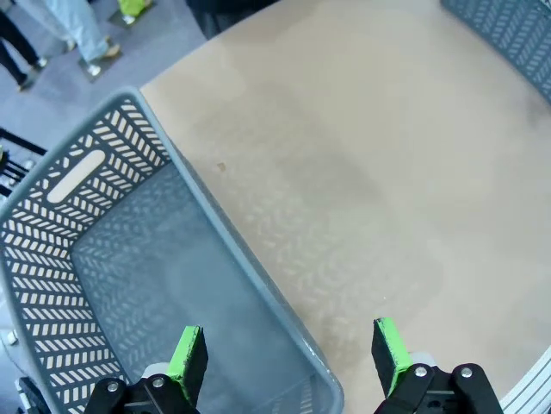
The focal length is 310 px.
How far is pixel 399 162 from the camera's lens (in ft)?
0.987

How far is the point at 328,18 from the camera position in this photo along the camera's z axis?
35.1cm

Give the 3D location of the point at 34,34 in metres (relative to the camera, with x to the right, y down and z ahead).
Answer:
(-1.904, -1.415, 1.664)

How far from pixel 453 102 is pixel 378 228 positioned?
0.180m

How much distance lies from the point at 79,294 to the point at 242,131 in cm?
25.9

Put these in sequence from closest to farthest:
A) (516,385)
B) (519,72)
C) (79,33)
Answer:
1. (516,385)
2. (519,72)
3. (79,33)

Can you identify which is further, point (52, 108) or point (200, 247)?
point (52, 108)

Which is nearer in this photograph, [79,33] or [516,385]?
[516,385]

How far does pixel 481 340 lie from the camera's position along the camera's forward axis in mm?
253

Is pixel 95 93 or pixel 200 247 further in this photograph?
pixel 95 93

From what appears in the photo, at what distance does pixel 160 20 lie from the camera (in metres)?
1.431

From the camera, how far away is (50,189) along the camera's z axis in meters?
0.236

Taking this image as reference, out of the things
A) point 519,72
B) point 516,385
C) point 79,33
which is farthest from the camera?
point 79,33

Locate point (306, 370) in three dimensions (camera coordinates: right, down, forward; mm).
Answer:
(32, 150, 269)

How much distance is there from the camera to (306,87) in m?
0.332

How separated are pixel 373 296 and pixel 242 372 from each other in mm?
145

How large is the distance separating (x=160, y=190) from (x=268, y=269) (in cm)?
14.2

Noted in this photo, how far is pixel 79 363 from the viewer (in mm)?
235

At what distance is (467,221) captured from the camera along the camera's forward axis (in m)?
0.280

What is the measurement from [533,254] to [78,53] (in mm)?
2173

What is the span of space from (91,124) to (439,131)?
0.341 m

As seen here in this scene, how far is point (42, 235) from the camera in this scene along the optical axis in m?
0.270

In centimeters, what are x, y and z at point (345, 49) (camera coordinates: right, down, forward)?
(8.7, -19.5, 33.6)
